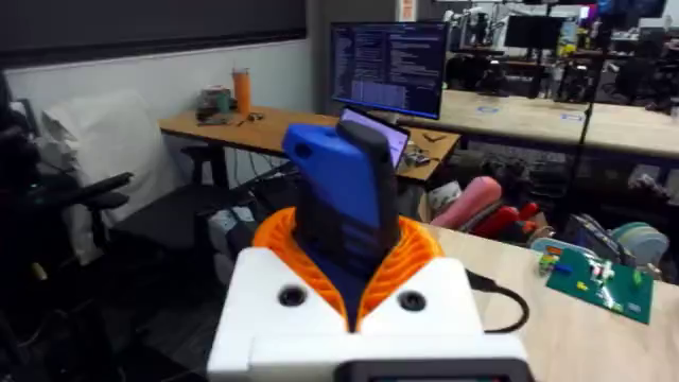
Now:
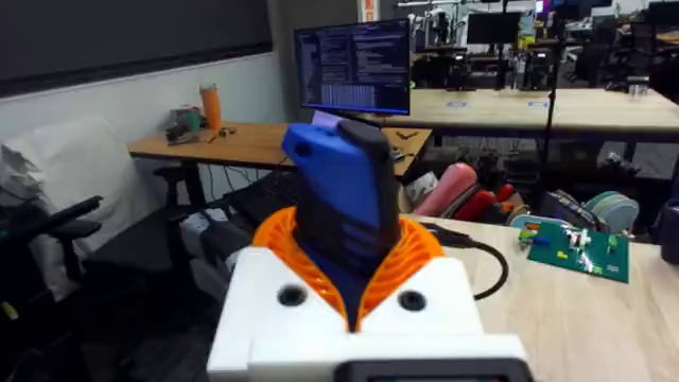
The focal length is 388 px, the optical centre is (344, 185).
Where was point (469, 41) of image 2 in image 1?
[507, 44]
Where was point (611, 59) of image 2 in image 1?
[655, 75]
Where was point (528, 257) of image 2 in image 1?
[547, 284]
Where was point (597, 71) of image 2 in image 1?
[639, 85]
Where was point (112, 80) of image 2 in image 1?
[150, 56]
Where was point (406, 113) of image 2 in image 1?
[436, 116]
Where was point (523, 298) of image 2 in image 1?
[538, 327]
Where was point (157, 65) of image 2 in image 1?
[193, 44]
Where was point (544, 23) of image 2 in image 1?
[588, 32]
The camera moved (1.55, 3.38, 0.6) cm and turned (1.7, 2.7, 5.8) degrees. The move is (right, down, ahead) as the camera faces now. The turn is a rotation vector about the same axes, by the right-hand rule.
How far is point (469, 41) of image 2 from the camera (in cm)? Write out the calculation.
Same point in image 1: (507, 44)
Lens distortion: small
Without the rotation = (507, 44) rotated by (-1.7, -2.7, -5.8) degrees = (470, 45)
Disparity in y = 45 - 41 = 4 px, too small to triangulate
Depth: about 384.6 cm
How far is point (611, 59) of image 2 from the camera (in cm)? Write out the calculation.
Same point in image 1: (655, 75)
Lens distortion: small
Without the rotation = (655, 75) rotated by (-1.7, -2.7, -5.8) degrees = (612, 62)
Disparity in y = 62 - 59 = 3 px, too small to triangulate
Depth: about 417.0 cm
